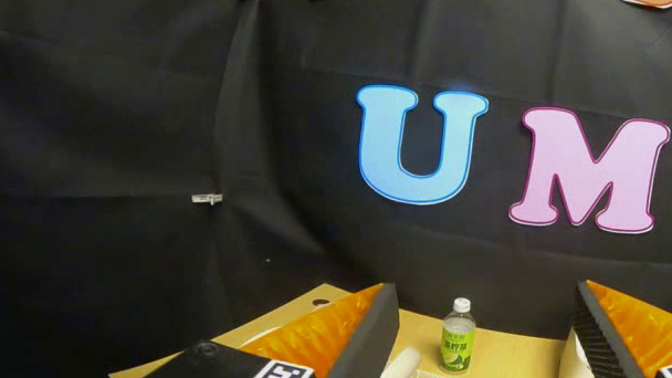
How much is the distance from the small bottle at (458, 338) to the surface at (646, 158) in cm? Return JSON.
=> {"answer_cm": 58.9}
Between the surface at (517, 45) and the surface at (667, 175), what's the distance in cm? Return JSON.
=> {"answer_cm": 49.1}
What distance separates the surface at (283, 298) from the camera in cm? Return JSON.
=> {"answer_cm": 116.3}
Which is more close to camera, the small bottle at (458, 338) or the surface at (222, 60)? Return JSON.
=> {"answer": "small bottle at (458, 338)"}
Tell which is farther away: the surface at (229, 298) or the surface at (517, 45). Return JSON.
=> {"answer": "surface at (229, 298)"}
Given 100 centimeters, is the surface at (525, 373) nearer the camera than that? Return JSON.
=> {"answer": true}
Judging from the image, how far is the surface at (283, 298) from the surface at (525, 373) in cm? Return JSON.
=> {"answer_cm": 79.1}
